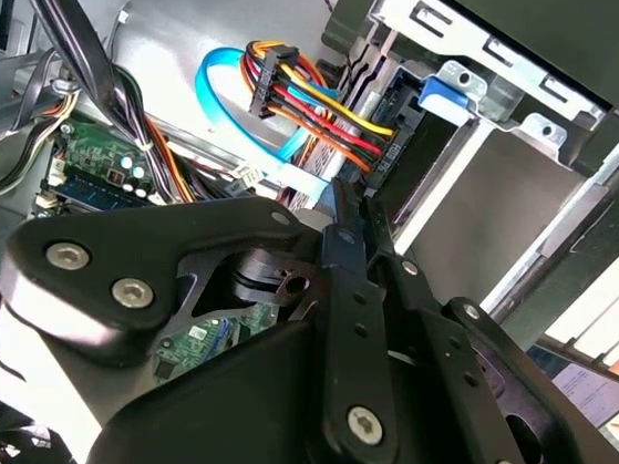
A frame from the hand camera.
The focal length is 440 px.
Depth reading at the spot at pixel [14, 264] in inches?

The depth is 2.6in.

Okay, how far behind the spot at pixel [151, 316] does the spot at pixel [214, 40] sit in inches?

About 8.4in further away.

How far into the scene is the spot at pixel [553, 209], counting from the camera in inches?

Maybe 6.7in.

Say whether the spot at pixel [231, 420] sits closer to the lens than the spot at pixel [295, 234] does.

Yes.

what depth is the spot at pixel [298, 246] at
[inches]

It's roughly 4.5in from the lens.

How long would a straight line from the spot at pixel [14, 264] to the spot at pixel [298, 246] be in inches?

Roughly 2.5in in a straight line.

